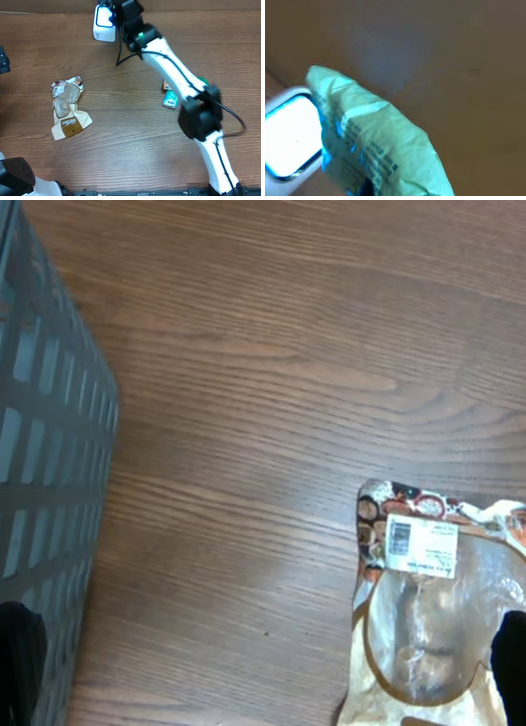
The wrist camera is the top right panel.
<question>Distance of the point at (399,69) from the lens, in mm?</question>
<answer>Maybe 251 mm.</answer>
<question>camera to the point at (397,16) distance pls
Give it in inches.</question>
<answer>The point at (397,16) sits about 8.7 in away.</answer>
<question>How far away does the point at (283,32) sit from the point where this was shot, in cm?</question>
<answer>That's 30.7 cm.</answer>
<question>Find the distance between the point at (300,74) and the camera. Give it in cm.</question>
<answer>That's 33.5 cm.</answer>
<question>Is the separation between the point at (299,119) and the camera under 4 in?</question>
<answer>No.</answer>
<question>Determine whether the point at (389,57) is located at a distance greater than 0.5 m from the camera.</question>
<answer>No.</answer>
